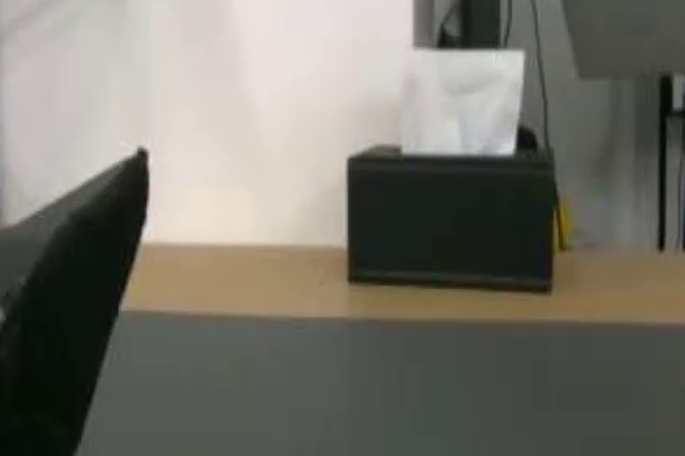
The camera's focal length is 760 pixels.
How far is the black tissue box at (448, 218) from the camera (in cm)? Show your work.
Actual size: about 19.7 cm
Edges: (349, 217), (555, 221)
Size in the image = sqrt((555 - 349)^2 + (221 - 217)^2) = 206 px
Distance from the camera = focal length * actual size / size in the image = 760 * 19.7 / 206 = 72.7 cm
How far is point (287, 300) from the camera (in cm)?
70.0
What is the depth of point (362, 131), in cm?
91.5
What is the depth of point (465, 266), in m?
0.728
